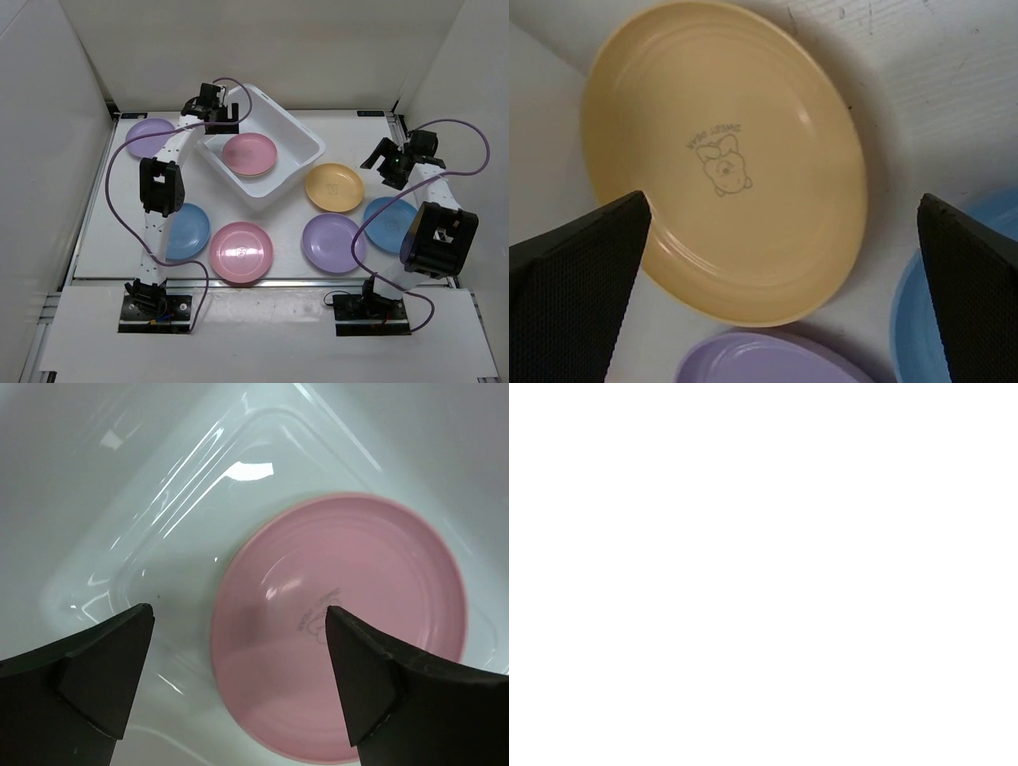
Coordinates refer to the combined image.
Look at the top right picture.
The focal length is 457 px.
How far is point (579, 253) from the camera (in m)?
0.10
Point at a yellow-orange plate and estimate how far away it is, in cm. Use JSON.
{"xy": [725, 157], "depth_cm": 28.3}
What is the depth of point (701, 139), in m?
0.29
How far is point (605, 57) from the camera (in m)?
0.28
